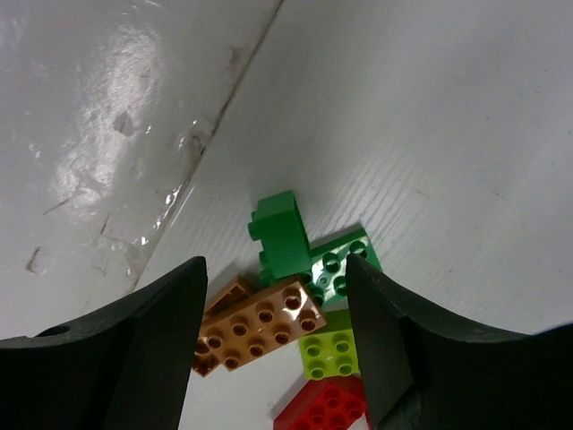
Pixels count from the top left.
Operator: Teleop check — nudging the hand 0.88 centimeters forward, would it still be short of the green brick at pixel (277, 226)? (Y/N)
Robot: Y
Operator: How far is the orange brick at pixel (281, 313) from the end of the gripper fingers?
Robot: Around 0.048 meters to the orange brick at pixel (281, 313).
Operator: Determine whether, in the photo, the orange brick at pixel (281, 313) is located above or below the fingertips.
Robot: In the photo, the orange brick at pixel (281, 313) is below the fingertips.
